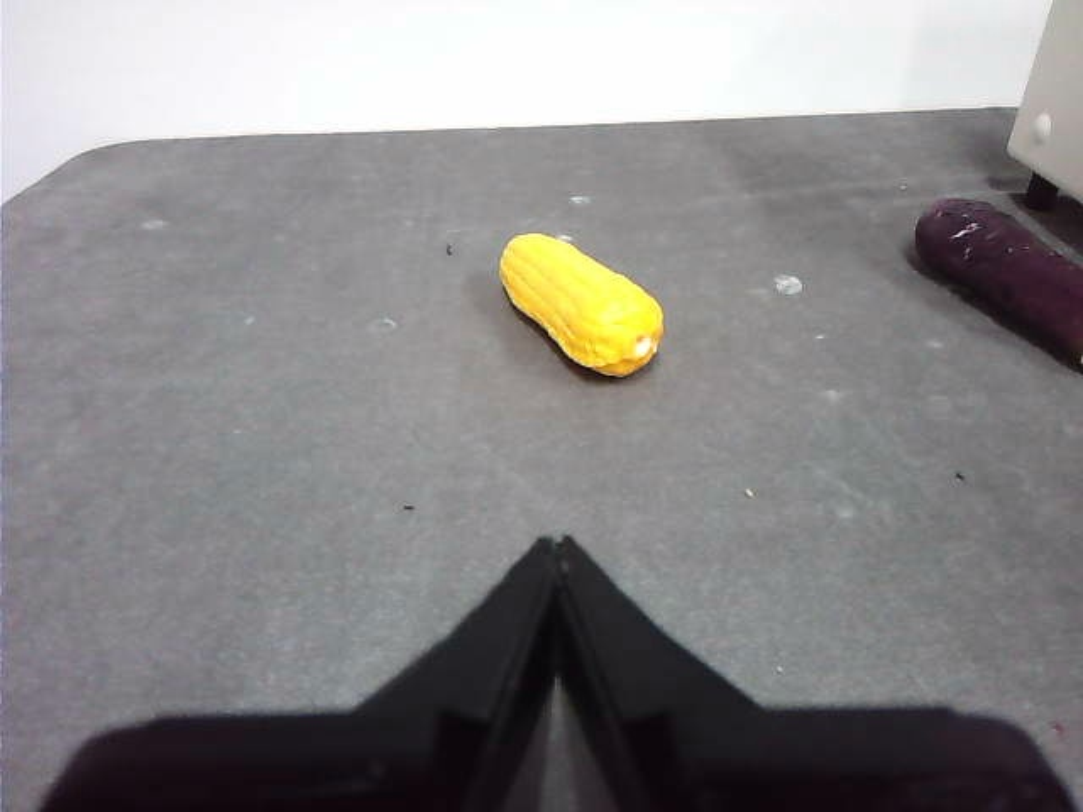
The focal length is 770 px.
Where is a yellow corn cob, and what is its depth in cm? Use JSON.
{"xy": [579, 303], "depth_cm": 36.1}
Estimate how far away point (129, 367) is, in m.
0.385
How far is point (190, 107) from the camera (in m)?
0.697
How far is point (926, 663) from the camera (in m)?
0.239
